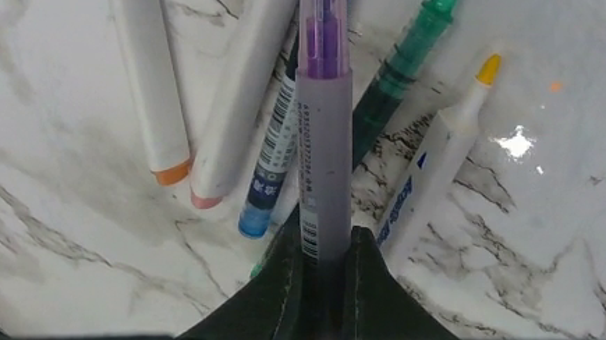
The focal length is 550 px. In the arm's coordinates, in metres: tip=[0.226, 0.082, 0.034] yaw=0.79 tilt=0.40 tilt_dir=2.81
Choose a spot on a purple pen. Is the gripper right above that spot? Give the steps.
Purple pen: at (325, 66)
Spot straight below the gripper: (348, 194)
Gap right in the picture ≈ 0.005 m, after correcting for the viewing angle (in raw pixels, the point is left of the landing spot)
Gap up in the picture ≈ 0.057 m
Picture right, in the arm's axes = (cos(yaw), sin(yaw)) = (cos(0.79), sin(0.79)) = (0.704, 0.710)
Picture up, in the arm's axes = (-sin(yaw), cos(yaw)) = (-0.710, 0.704)
Move = gap right × picture right + gap up × picture up = 0.005 × (0.704, 0.710) + 0.057 × (-0.710, 0.704) = (-0.037, 0.044) m
New position = tip + move = (0.226, 0.082) + (-0.037, 0.044) = (0.189, 0.126) m
Length of the move = √((-0.037)² + 0.044²) = 0.057 m
Lined up (within 0.02 m)? 0.057 ≥ 0.02, so no
